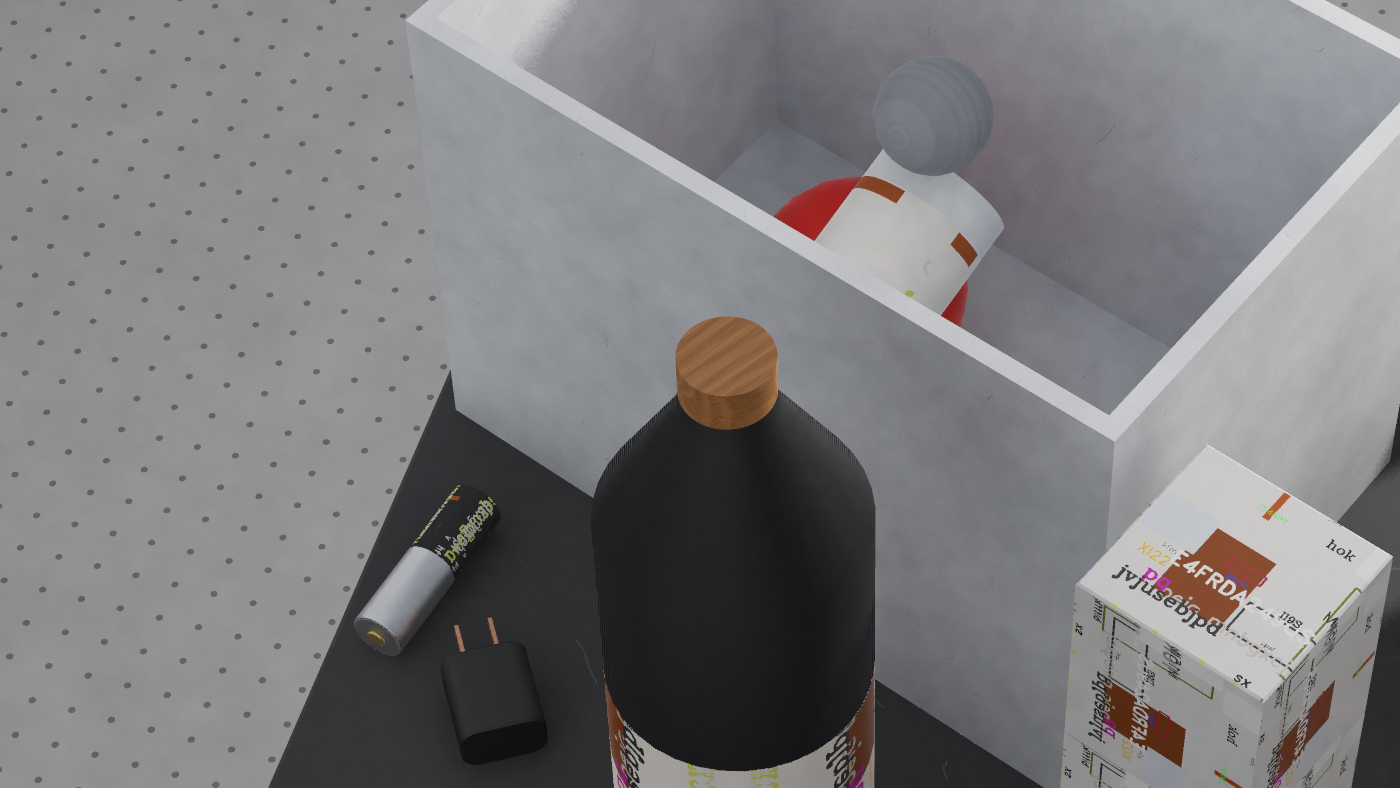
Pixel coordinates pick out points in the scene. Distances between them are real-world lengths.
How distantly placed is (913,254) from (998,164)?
0.132 meters

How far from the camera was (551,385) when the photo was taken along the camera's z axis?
148.4cm

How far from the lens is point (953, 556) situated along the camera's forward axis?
1.369 m

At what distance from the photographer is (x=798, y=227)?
1.497 meters

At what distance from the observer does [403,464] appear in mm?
2579

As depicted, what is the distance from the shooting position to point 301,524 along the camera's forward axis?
2552 millimetres

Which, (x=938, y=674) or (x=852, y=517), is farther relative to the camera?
(x=938, y=674)

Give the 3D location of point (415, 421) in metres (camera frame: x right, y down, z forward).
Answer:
(-0.186, 0.018, 2.601)

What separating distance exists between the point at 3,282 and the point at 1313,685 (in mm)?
1602

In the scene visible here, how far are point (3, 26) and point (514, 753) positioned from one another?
59.08 inches

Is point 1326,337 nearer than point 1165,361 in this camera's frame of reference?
No

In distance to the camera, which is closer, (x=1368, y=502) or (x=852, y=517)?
(x=852, y=517)

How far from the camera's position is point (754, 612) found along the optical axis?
1.197 m

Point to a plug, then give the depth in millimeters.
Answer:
(493, 701), 1439 millimeters

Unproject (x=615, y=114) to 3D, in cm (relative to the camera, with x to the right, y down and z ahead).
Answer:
(-3.2, -10.7, 151.9)

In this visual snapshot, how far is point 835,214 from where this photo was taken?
57.18 inches

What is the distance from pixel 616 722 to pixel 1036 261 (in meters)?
0.369

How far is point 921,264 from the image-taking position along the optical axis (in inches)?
56.37

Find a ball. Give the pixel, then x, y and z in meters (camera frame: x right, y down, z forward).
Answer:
(933, 115), at (0.082, -0.098, 1.401)
